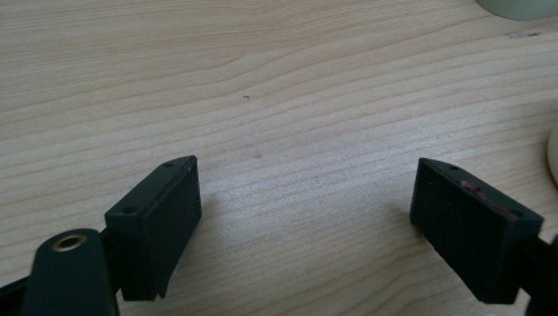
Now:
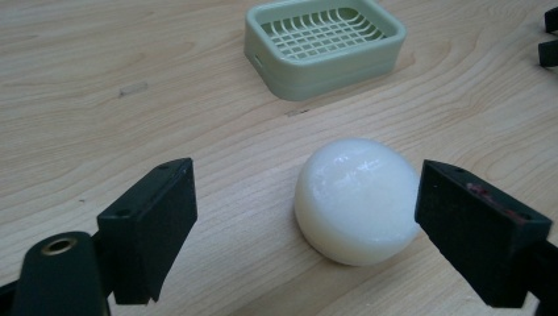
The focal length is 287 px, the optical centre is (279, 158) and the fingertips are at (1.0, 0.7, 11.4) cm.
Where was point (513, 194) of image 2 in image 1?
out of view
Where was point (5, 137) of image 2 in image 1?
[161, 16]
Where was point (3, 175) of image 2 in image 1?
[160, 55]
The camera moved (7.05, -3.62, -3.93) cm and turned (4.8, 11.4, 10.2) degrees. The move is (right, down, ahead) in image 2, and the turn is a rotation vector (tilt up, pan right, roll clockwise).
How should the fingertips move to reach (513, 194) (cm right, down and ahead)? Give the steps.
In image 1: out of view, so can't triangulate
Estimated depth ~ 19.0 cm
Right of the camera ~ 15.7 cm
Down from the camera ~ 2.4 cm
From the fingertips = (right, down, depth) - fingertips = (15.7, 2.4, 19.0) - (1.0, 0.7, 11.4) = (14.7, 1.7, 7.6) cm
Between the fingers? no
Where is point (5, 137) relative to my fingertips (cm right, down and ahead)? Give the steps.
In image 1: (161, 16)
Lens distortion: small
Corrected for the turn = (161, 16) rotated by (-4.8, -11.4, -10.2) degrees = (69, 60)
Parallax in y = 60 - 137 = -77 px
Pixels from centre = 60 - 158 = -98 px
Depth = (focal length * move down - pixels from centre * move ahead) / parallax = (287 * (-3.62) - (-98) * (-3.93)) / (-77) = (-1038.94 - 385.14) / (-77) = -1424.08 / (-77) = 18.5 cm
Right of the camera = (x - centre x) * depth / focal length = (5 - 279) * 18.5 / 287 = -17.7 cm
Down from the camera = (y - centre y) * depth / focal length = (137 - 158) * 18.5 / 287 = -1.4 cm
From the fingertips = (right, down, depth) - fingertips = (-17.7, -1.4, 18.5) - (1.0, 0.7, 11.4) = (-18.7, -2.1, 7.1) cm
Between the fingers? no
